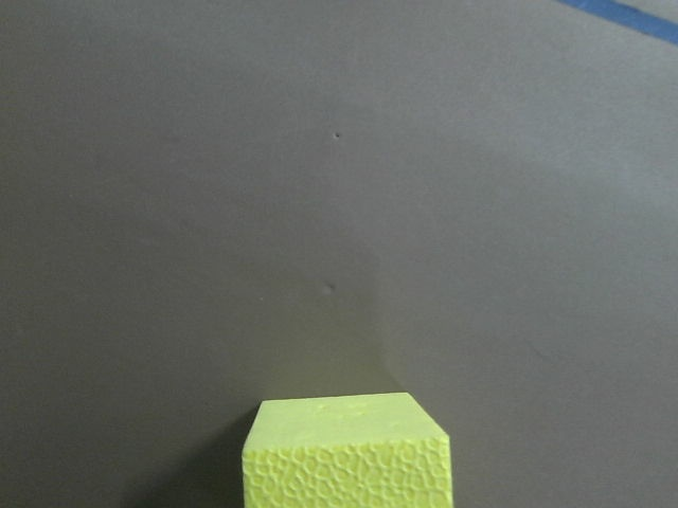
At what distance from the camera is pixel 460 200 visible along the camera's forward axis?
21.2 cm

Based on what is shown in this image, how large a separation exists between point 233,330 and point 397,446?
0.288ft

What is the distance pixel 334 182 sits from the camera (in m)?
0.209

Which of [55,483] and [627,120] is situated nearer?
[55,483]

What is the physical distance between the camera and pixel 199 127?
20.7 centimetres

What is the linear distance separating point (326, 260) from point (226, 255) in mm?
42

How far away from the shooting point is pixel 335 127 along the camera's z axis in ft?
0.691

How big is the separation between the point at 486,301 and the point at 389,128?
8.5cm

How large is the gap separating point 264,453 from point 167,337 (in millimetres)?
80

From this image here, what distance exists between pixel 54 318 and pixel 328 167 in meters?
0.128

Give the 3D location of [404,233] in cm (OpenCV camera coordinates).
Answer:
(2.8, -1.0, 21.0)

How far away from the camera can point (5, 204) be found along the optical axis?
200 mm

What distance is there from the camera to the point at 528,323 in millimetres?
211

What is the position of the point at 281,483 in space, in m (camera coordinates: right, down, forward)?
(-0.017, 0.065, 0.142)

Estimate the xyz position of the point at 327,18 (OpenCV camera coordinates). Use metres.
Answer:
(-0.005, -0.103, 0.214)

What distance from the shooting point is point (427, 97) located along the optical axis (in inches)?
8.41

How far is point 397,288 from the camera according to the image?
0.208 metres

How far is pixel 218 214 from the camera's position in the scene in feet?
0.674

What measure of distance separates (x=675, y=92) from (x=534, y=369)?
0.141 m
